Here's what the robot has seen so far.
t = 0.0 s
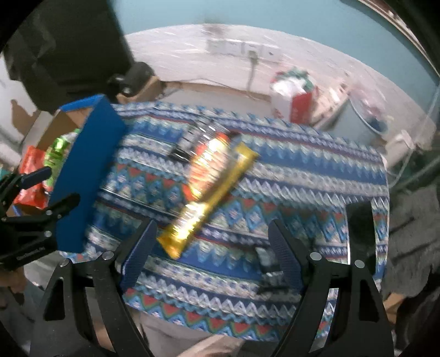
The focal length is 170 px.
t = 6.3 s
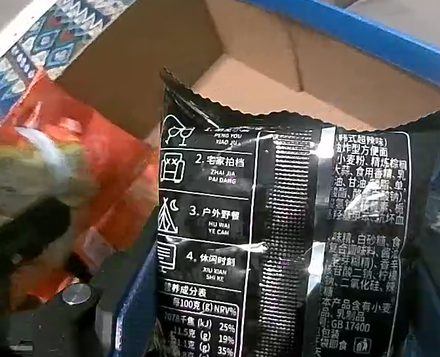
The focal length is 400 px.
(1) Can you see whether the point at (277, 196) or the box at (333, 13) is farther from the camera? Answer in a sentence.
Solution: Between the point at (277, 196) and the box at (333, 13), the greater distance from the camera belongs to the box at (333, 13).
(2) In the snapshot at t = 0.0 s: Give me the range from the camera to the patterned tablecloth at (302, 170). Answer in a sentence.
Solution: The camera is separated from the patterned tablecloth at (302, 170) by 28.2 cm.
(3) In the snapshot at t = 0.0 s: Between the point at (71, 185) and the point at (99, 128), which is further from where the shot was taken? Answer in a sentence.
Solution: Of the point at (99, 128) and the point at (71, 185), the one farther from the camera is the point at (99, 128).
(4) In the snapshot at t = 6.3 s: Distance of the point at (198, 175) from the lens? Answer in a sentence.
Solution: The point at (198, 175) sits 9.5 cm from the camera.
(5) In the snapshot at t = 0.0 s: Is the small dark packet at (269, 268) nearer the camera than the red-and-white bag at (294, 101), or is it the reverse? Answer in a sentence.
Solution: Between the small dark packet at (269, 268) and the red-and-white bag at (294, 101), the one that comes first in depth is the small dark packet.
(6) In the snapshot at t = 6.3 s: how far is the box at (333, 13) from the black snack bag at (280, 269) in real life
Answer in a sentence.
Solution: The segment joining the black snack bag at (280, 269) and the box at (333, 13) has a length of 17.8 cm.
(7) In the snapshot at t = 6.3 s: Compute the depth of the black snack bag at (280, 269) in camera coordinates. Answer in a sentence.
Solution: Seen from the camera, the black snack bag at (280, 269) lies at a depth of 8.9 cm.
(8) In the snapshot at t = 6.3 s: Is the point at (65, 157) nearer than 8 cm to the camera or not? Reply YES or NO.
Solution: NO
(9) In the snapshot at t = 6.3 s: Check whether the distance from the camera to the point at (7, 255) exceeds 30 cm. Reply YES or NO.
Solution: NO
